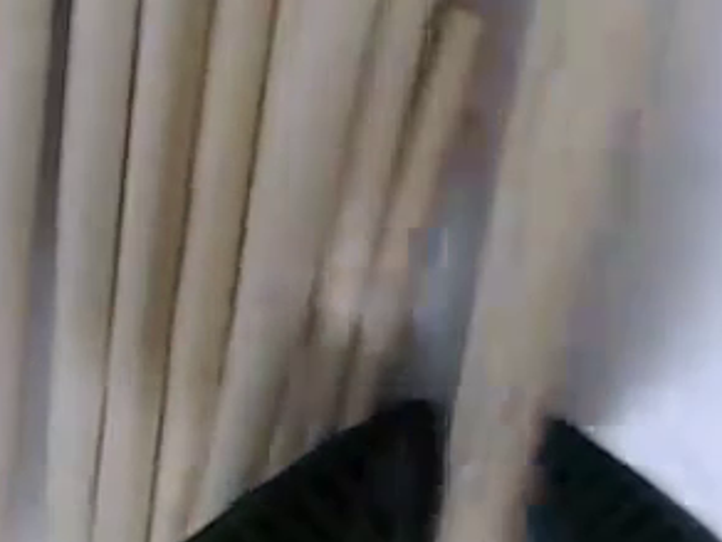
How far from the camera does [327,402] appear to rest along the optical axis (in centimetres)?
12.3

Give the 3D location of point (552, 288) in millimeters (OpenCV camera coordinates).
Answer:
(19, 2, 110)

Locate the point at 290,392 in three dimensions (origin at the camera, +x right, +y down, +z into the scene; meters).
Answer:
(-0.007, 0.013, 0.121)

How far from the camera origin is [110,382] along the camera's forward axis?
12.2 centimetres

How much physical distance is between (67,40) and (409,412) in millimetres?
50

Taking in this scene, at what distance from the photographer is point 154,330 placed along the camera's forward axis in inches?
4.70

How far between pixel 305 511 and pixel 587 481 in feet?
0.092

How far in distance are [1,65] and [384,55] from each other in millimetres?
35

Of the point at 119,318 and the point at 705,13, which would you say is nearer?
the point at 705,13

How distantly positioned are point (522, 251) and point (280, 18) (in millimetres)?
32

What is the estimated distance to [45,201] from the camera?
0.117 m

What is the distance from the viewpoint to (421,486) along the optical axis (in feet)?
0.396

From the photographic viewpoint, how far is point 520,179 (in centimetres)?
10.6

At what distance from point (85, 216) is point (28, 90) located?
0.013 meters

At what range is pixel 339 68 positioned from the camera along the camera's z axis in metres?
0.104

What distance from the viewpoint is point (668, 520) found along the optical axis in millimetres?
102

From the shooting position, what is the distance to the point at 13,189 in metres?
0.113

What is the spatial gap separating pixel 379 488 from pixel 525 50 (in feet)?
0.149

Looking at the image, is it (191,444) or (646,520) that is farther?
(191,444)

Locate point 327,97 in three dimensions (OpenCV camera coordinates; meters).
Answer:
(-0.003, -0.016, 0.105)
